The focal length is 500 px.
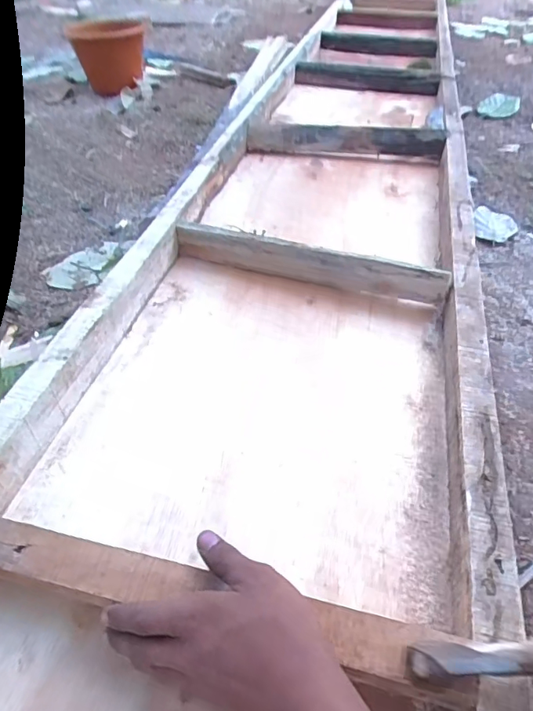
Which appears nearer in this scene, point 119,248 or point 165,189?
point 119,248

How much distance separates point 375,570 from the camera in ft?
1.450

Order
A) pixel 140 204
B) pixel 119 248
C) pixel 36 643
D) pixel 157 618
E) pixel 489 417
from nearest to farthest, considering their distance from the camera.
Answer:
pixel 157 618 → pixel 36 643 → pixel 489 417 → pixel 119 248 → pixel 140 204

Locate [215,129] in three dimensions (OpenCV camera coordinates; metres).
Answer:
(-0.128, -0.573, 1.263)

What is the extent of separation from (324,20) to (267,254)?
6.126 feet

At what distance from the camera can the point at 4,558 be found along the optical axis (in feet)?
1.279

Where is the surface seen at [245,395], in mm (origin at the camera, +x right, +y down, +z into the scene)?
(-25, 49, 603)

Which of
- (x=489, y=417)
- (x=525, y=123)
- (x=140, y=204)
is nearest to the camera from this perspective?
(x=489, y=417)

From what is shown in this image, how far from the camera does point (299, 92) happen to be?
137.2cm

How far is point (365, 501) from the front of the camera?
0.494m

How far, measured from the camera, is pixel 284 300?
0.732 m

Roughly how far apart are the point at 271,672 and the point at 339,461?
0.267 meters

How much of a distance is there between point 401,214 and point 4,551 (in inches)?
32.15

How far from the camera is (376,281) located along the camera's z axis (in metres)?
0.714

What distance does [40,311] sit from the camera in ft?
2.452

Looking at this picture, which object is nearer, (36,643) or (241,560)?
(241,560)

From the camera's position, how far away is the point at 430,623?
1.346 ft

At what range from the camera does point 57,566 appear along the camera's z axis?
1.257 feet

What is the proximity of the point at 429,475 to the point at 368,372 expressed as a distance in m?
0.155

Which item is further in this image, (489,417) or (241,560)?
(489,417)

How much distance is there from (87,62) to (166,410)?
1.340 meters

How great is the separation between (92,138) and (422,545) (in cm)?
122.8

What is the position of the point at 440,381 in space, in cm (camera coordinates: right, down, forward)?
(21.3, 3.2, 61.0)
